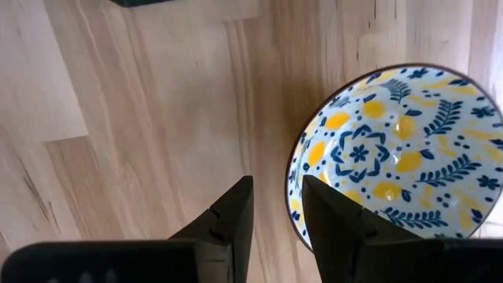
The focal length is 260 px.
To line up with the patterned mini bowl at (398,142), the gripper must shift right.
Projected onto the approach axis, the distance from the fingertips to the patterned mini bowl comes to 7 centimeters.
